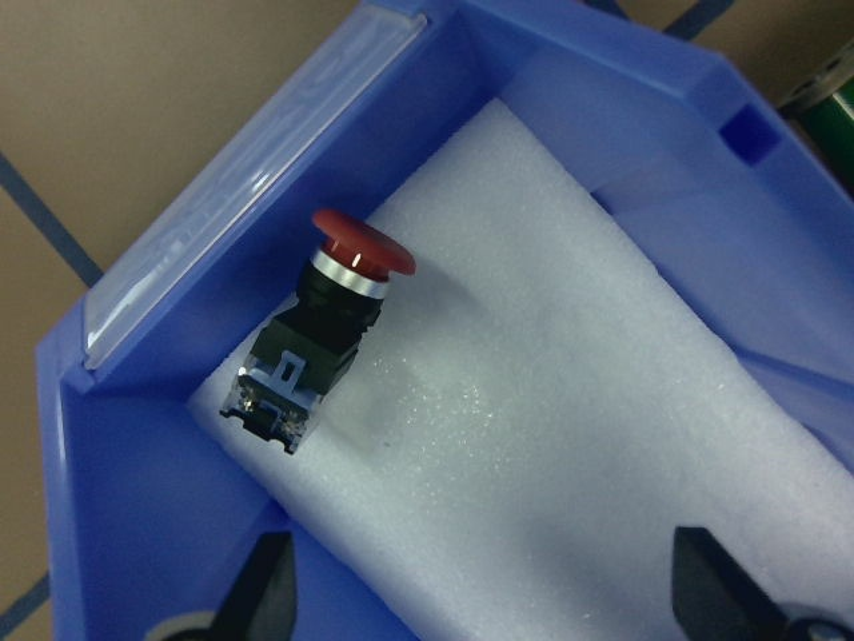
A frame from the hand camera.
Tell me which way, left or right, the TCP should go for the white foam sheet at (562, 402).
Looks like right.

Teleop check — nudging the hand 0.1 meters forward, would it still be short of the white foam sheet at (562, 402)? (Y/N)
N

